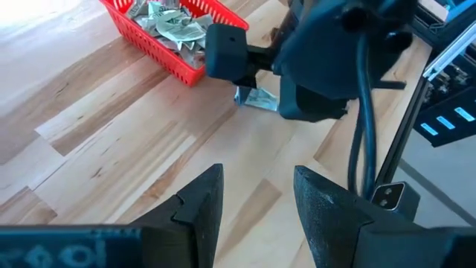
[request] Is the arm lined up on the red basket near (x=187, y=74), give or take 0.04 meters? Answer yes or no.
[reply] no
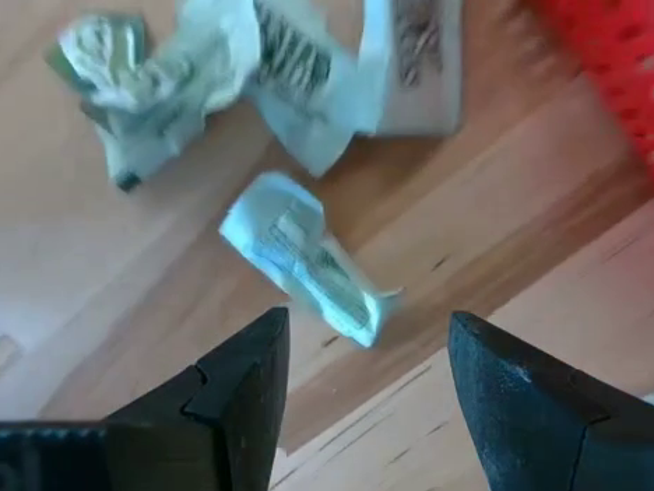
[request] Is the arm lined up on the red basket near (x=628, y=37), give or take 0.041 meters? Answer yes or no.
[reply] no
